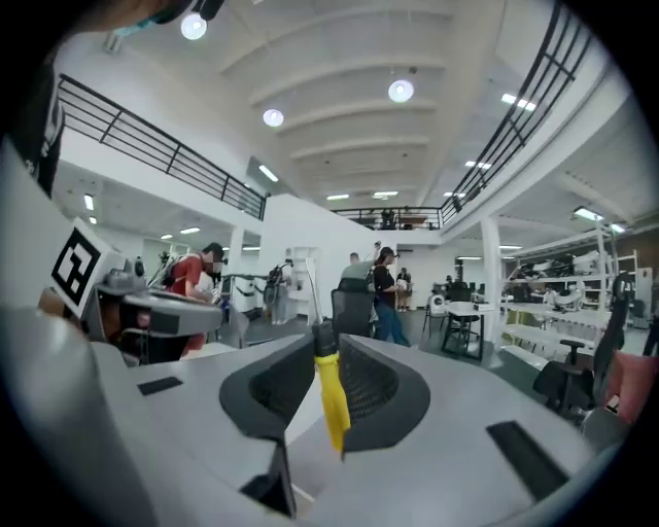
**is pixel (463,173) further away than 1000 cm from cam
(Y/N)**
N

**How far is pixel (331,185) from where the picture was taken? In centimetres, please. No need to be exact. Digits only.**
759

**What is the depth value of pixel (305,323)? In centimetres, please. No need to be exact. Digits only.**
350

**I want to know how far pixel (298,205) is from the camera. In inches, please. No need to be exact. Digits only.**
168

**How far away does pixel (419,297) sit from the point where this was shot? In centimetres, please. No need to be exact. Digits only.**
533

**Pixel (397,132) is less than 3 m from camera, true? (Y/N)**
N

